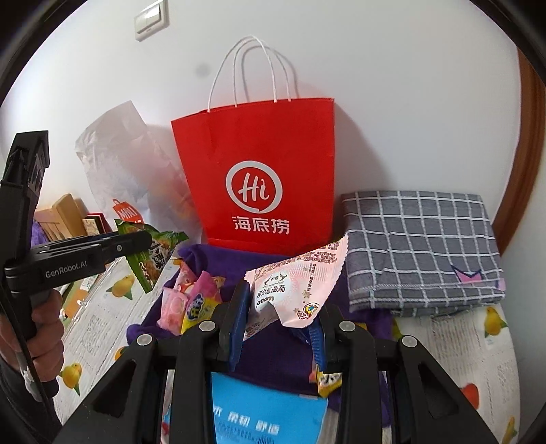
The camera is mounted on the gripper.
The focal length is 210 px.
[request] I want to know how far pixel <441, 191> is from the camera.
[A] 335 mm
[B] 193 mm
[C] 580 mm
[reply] [A] 335 mm
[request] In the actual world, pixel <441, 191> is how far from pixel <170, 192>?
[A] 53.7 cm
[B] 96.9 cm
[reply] [A] 53.7 cm
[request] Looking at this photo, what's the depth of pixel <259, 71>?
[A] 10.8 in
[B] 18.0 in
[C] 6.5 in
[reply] [A] 10.8 in
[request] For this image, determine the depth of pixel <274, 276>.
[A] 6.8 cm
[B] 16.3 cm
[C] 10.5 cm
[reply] [C] 10.5 cm
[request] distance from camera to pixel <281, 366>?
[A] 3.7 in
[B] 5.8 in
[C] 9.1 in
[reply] [C] 9.1 in
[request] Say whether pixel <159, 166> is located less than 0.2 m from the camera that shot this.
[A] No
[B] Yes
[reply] [A] No
